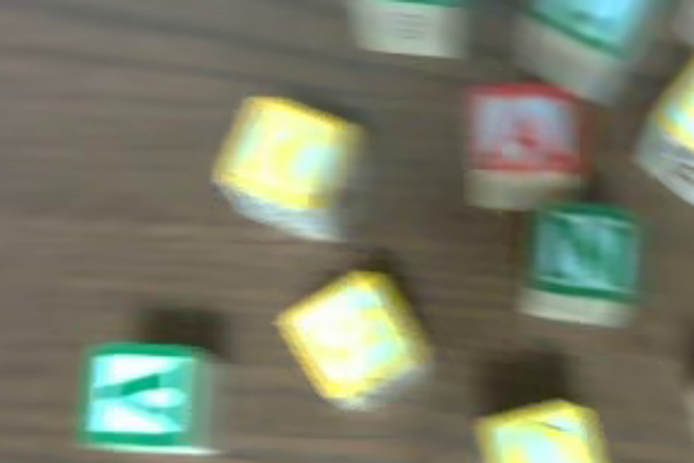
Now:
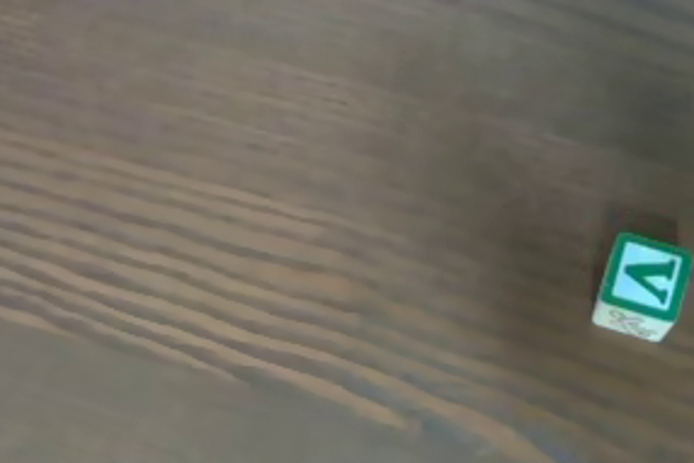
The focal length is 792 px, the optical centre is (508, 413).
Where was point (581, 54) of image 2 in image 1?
[44, 105]
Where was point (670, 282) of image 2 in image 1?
[172, 392]
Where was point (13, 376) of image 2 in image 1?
out of view
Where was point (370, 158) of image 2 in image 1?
out of view
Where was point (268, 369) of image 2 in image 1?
out of view
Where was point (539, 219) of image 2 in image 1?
[31, 333]
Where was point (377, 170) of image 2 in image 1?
out of view
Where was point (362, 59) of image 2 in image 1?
out of view
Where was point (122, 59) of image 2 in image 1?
out of view
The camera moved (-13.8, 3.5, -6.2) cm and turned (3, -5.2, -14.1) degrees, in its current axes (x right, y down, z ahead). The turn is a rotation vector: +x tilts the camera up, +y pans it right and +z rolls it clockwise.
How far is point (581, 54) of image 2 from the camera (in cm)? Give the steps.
Match in image 1: (44, 105)
Lens distortion: small
Corrected for the turn = (44, 105) rotated by (-3, 5.2, 14.1) degrees = (221, 75)
Shift in x = 221 - 581 = -360 px
Pixels from centre = 221 - 508 = -287 px
Depth = (focal length * move right - pixels from centre * move ahead) / shift = (792 * (-13.8) - (-287) * (-6.2)) / (-360) = (-10929.6 - 1779.4) / (-360) = -12709 / (-360) = 35.3 cm
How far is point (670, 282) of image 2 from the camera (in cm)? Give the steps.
Match in image 1: (172, 392)
Lens distortion: small
Corrected for the turn = (172, 392) rotated by (-3, 5.2, 14.1) degrees = (263, 363)
Shift in x = 263 - 670 = -407 px
Pixels from centre = 263 - 508 = -245 px
Depth = (focal length * move right - pixels from centre * move ahead) / shift = (792 * (-13.8) - (-245) * (-6.2)) / (-407) = (-10929.6 - 1519) / (-407) = -12448.6 / (-407) = 30.6 cm
